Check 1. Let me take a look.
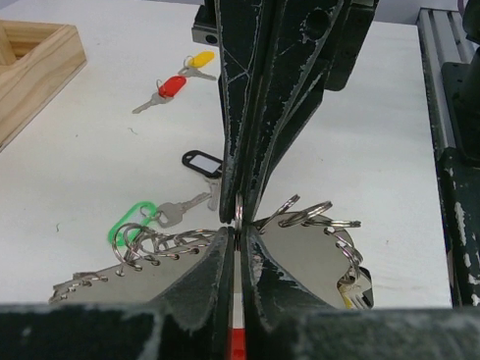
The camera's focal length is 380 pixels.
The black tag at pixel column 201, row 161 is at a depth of 0.37 metres.
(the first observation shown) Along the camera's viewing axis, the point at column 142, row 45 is 0.56 metres out.
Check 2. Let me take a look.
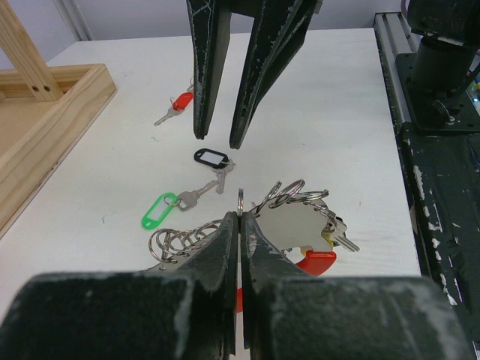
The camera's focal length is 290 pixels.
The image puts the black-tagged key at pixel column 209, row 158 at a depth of 0.35 metres.
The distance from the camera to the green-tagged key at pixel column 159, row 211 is 0.31 metres.
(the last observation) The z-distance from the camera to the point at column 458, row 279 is 0.22 metres.
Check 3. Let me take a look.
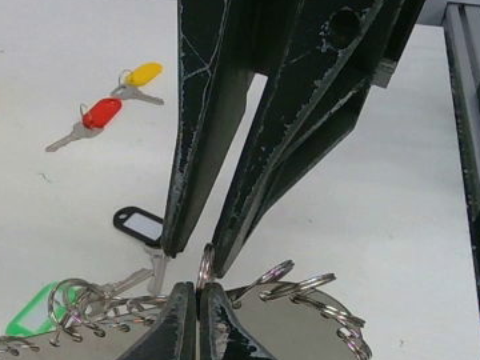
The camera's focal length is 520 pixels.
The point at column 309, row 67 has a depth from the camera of 0.13 metres.
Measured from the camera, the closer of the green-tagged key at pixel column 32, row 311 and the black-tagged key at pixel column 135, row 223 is the green-tagged key.
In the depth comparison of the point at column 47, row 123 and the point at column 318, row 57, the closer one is the point at column 318, row 57.
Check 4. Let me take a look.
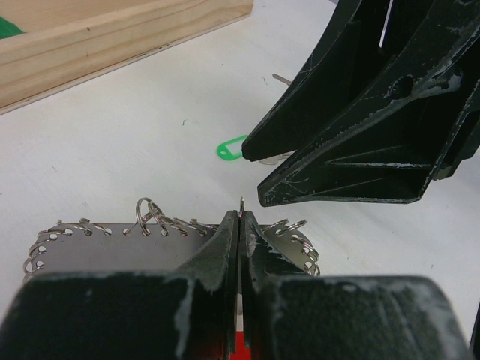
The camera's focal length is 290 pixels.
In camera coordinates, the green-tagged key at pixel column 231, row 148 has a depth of 0.29 metres.
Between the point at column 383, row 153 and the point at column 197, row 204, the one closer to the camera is the point at column 383, row 153.
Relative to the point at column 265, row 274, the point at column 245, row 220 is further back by 0.05 metres.
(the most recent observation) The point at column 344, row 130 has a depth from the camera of 0.12 metres.
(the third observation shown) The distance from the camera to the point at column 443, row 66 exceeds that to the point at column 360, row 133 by 0.10 metres.
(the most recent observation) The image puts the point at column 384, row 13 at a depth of 0.13 metres.
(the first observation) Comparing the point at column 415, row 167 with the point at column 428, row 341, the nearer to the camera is the point at column 428, row 341.
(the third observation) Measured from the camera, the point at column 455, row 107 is 0.49 metres away.
